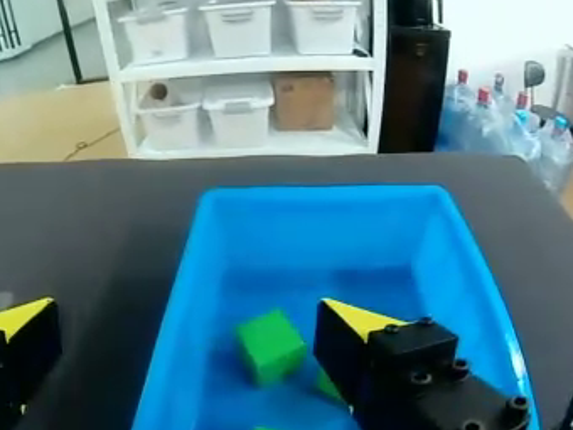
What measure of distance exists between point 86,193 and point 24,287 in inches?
5.47

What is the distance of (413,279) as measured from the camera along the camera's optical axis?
25.8 cm

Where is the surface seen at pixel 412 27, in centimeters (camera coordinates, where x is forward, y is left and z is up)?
(128.0, -56.7, 74.4)

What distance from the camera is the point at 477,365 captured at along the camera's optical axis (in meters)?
0.16

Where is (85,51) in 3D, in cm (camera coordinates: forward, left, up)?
(261.2, 177.7, 149.6)

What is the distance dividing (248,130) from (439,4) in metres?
1.08

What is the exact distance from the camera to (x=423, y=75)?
4.602 ft

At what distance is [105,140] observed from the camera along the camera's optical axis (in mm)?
1883

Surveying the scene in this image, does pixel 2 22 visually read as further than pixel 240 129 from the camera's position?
Yes

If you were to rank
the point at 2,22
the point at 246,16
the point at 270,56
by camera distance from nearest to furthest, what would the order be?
the point at 246,16, the point at 270,56, the point at 2,22

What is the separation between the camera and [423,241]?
25.1 centimetres

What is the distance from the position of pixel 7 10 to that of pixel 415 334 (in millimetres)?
3897

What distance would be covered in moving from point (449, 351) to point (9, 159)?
244.5cm

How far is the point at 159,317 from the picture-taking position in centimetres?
23.4

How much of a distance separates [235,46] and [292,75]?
30.9 cm

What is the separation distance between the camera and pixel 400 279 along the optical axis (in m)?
0.26

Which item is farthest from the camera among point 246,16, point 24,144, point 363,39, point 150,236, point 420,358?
point 24,144

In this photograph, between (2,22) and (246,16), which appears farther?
(2,22)

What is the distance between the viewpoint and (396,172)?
0.39m

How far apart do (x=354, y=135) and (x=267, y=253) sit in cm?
146.3

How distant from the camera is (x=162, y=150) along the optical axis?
1513mm

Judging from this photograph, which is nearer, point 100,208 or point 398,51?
point 100,208

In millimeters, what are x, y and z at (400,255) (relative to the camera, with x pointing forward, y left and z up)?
(262, -88, -31)
